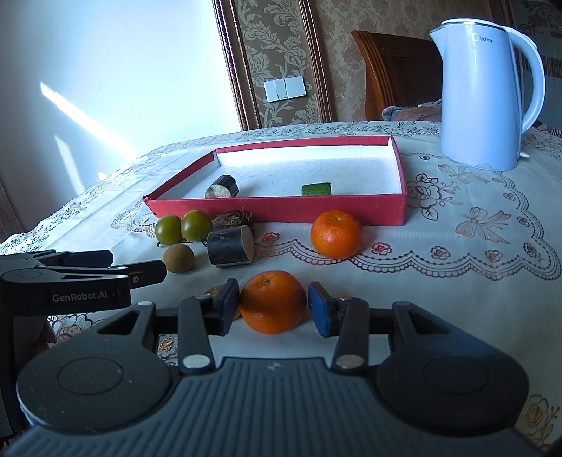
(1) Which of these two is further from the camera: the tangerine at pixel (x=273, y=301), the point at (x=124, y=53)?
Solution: point at (x=124, y=53)
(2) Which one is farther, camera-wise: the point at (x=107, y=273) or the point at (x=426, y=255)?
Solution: point at (x=426, y=255)
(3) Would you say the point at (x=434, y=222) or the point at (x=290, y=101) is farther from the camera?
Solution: point at (x=290, y=101)
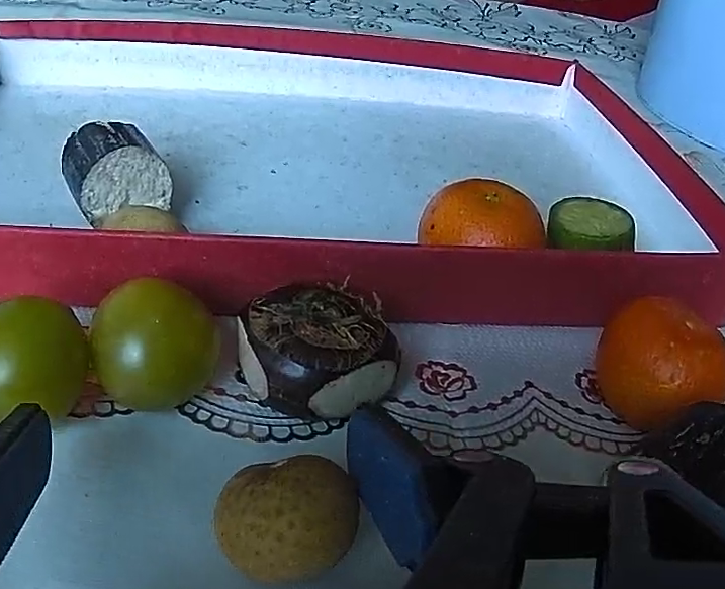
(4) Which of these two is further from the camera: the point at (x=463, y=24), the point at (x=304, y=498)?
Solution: point at (x=463, y=24)
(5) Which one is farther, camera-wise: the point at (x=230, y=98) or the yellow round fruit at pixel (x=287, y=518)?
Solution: point at (x=230, y=98)
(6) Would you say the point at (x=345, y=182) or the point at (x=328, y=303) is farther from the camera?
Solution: point at (x=345, y=182)
